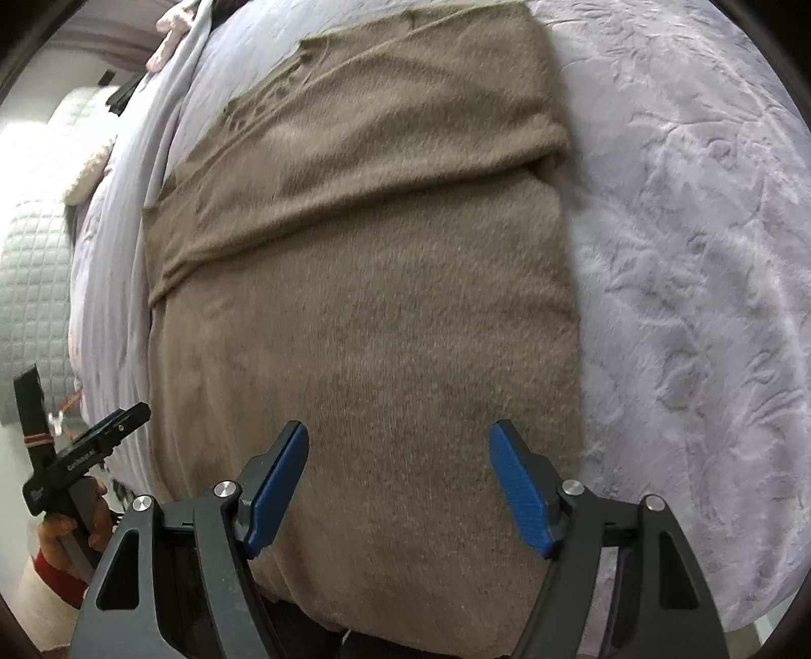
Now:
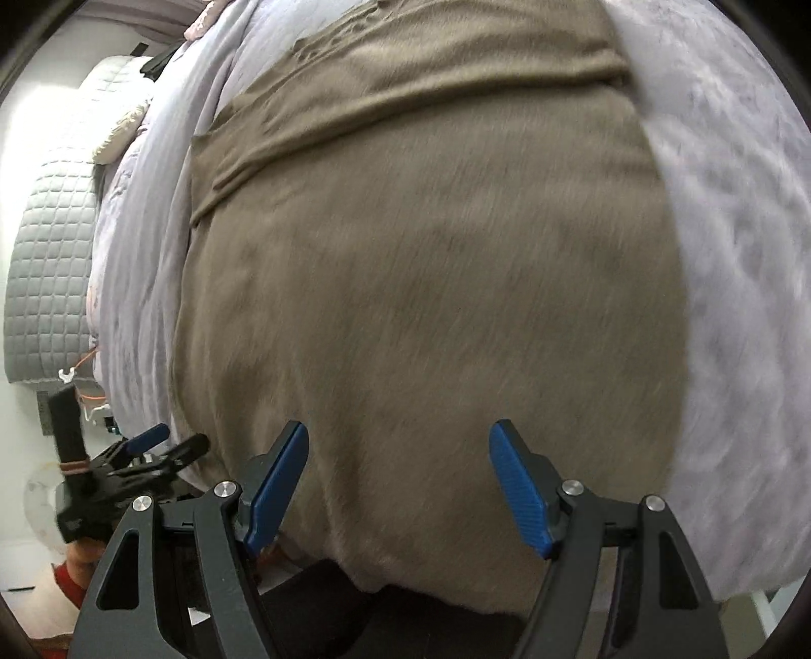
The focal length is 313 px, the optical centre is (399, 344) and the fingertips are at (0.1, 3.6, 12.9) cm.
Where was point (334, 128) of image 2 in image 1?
[251, 239]
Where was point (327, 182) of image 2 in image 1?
[250, 301]
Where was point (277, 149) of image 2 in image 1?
[206, 254]
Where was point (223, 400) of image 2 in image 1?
[196, 488]
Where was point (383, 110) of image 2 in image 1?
[290, 224]
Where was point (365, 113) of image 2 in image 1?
[274, 227]
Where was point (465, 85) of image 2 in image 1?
[365, 195]
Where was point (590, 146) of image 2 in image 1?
[494, 281]
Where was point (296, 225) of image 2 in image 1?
[229, 343]
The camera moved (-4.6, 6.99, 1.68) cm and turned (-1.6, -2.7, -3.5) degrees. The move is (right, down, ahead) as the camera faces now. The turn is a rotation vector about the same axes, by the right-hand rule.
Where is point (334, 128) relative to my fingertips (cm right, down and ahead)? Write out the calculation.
Same point in image 1: (251, 239)
Lens distortion: too large to triangulate
Depth ≈ 18.0 cm
Right of the camera ≈ -4.6 cm
Down from the camera ≈ -15.4 cm
Offset = (right, down, depth) - fingertips = (-4.6, -15.4, 18.0) - (0.1, 3.6, 12.9) = (-4.7, -19.0, 5.1) cm
Between the fingers? no
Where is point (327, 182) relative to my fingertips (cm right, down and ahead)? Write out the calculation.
Same point in image 1: (250, 301)
Lens distortion: too large to triangulate
Depth ≈ 19.0 cm
Right of the camera ≈ -5.0 cm
Down from the camera ≈ -11.2 cm
Offset = (right, down, depth) - fingertips = (-5.0, -11.2, 19.0) - (0.1, 3.6, 12.9) = (-5.1, -14.8, 6.1) cm
Between the fingers? no
